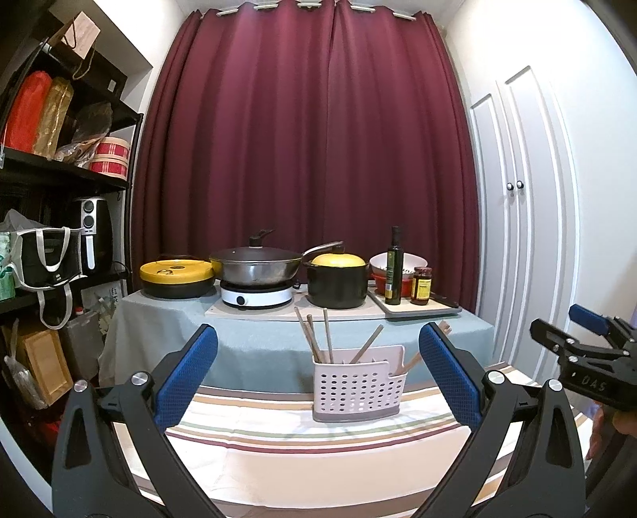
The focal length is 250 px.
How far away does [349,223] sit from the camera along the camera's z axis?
113.6cm

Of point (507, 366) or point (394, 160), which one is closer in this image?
point (507, 366)

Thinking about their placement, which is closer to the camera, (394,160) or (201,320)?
(201,320)

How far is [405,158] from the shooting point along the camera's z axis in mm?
1089

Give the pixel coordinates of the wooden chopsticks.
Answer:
(328, 338)

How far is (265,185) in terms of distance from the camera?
1119 millimetres

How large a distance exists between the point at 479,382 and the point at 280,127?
122.0cm

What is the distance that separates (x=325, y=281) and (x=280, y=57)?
3.889 ft

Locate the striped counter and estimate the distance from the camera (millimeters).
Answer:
(319, 446), 347 millimeters

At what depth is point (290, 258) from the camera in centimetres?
77.6

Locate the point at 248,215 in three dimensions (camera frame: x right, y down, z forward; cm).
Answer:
(-34.4, -20.4, 114.9)

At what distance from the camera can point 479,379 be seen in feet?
0.22

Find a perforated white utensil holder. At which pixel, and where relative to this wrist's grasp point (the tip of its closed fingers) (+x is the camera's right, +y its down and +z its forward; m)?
[358, 386], offset (0.074, 0.206, 0.281)

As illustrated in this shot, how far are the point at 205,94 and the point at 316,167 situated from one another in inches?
30.27

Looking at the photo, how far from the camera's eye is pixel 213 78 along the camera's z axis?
995 millimetres

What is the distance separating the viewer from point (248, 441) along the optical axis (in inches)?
13.57

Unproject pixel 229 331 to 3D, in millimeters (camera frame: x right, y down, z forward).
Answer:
(-258, 210, 647)

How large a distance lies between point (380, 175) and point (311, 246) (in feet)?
1.60

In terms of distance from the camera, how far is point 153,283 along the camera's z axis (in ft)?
2.19

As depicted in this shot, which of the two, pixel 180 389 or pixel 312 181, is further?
pixel 312 181
